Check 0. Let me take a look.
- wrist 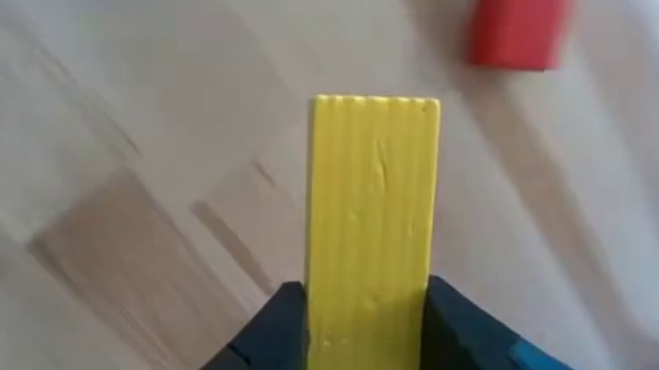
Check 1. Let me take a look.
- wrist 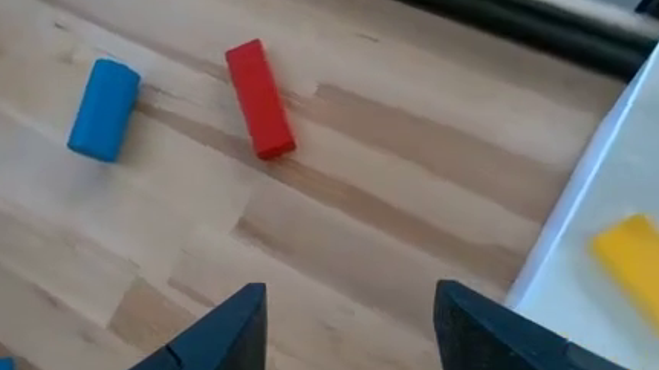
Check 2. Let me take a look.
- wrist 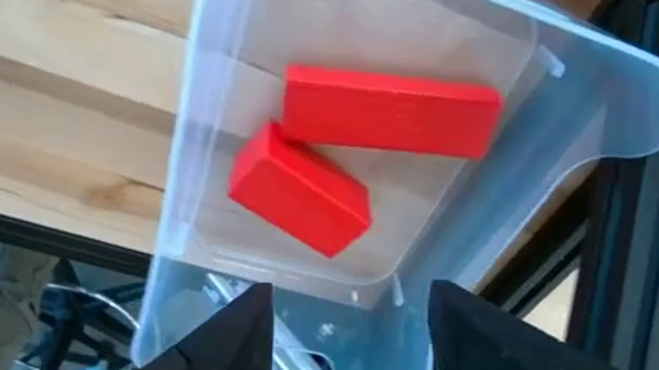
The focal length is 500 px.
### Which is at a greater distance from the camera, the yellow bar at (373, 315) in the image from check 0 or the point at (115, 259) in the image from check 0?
The point at (115, 259) in the image from check 0.

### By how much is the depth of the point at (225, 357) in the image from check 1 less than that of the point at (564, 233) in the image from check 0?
138 millimeters.

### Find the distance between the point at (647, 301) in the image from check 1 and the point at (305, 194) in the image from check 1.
197 millimeters.

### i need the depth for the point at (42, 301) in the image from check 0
151 millimeters.

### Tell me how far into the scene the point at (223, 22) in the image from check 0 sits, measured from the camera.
153 millimeters.

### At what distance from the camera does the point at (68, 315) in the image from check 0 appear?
154 millimeters.

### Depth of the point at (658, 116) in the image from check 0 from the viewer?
209 millimeters.

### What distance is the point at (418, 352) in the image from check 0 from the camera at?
89 millimeters.

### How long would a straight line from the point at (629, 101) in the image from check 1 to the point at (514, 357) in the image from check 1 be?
190 millimeters.

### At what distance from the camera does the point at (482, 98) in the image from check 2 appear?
205 millimeters.

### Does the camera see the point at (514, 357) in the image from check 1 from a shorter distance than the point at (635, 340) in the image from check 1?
Yep.

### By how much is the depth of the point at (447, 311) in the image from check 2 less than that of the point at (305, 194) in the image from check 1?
223 millimeters.

